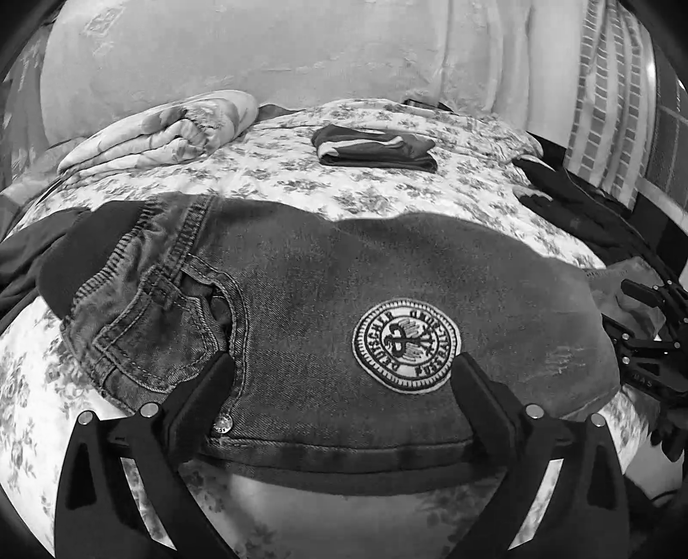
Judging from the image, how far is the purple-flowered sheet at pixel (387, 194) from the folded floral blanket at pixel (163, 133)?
The purple-flowered sheet at pixel (387, 194) and the folded floral blanket at pixel (163, 133) sit about 0.402 m from each other.
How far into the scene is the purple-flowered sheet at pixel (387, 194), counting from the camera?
From the lens, the purple-flowered sheet at pixel (387, 194) is about 0.315 m away.
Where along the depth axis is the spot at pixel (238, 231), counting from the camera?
The picture puts the spot at pixel (238, 231) at a depth of 0.138 m.
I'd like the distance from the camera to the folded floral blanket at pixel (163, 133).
The camera sees the folded floral blanket at pixel (163, 133) at a depth of 0.332 m.
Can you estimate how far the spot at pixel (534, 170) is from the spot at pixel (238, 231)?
From the spot at pixel (238, 231) to the spot at pixel (534, 170) it is 0.629 m.
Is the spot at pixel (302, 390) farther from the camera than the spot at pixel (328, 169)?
No.
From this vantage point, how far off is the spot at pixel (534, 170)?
The spot at pixel (534, 170) sits 0.444 m from the camera.
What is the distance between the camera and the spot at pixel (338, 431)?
Along the camera's viewing axis, the spot at pixel (338, 431) is 0.085 m out.
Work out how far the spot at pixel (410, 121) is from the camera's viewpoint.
The distance from the camera to the spot at pixel (410, 121) is 0.628 m.
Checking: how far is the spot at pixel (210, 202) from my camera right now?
The estimated depth of the spot at pixel (210, 202) from the camera is 0.132 m.
